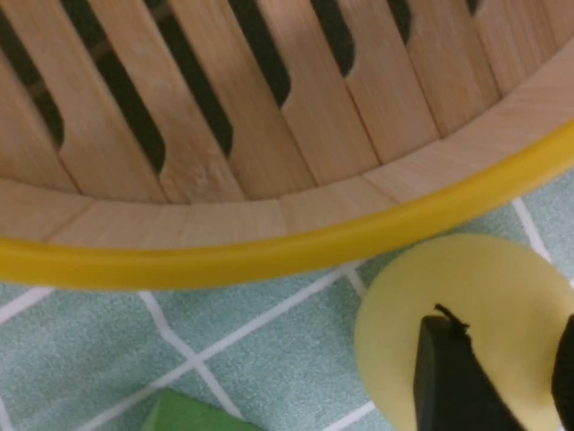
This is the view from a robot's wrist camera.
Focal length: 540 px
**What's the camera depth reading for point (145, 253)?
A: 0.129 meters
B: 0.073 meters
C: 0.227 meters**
B

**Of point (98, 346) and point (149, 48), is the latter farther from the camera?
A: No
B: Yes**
A

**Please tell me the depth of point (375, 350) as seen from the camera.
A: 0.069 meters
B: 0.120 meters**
B

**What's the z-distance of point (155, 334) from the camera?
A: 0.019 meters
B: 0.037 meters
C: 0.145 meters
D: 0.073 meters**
C

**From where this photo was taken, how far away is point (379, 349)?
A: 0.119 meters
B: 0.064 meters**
A

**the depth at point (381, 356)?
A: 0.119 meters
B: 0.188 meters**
A

